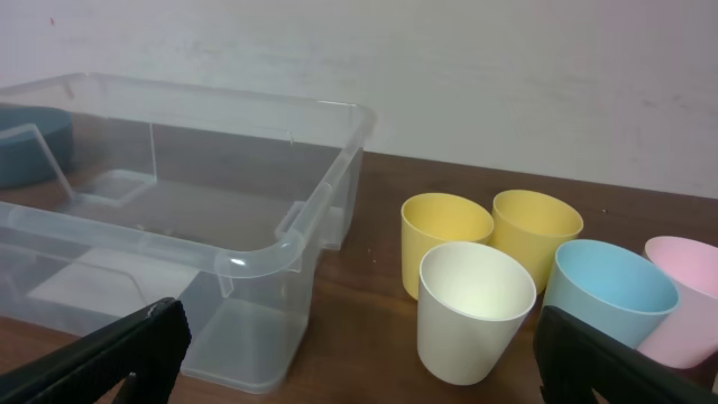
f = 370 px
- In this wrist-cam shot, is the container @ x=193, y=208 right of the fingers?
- nope
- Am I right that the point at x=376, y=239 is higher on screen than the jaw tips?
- Yep.
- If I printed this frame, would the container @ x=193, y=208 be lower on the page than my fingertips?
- Nope.
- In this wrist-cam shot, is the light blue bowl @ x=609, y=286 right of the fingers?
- yep
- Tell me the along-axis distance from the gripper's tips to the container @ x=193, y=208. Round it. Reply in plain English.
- I'd say 32 cm.
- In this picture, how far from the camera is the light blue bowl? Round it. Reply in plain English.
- About 28 cm.
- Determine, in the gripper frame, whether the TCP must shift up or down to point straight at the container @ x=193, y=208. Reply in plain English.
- It's down.
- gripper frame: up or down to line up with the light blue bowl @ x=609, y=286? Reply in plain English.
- You'd move down.
